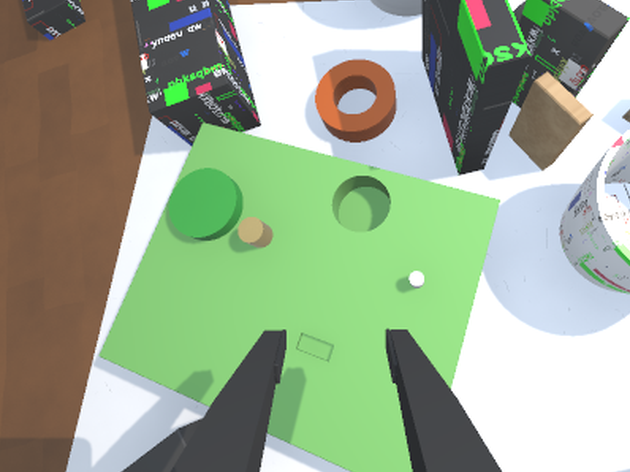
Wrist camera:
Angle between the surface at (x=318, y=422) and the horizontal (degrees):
0°
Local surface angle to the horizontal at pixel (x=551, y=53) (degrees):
90°
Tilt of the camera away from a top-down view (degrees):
18°
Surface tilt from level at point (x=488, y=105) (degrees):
90°
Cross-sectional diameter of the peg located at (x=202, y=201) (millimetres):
46 mm
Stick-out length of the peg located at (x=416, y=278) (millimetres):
13 mm
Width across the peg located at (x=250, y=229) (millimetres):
16 mm
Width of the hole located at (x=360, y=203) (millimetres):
36 mm
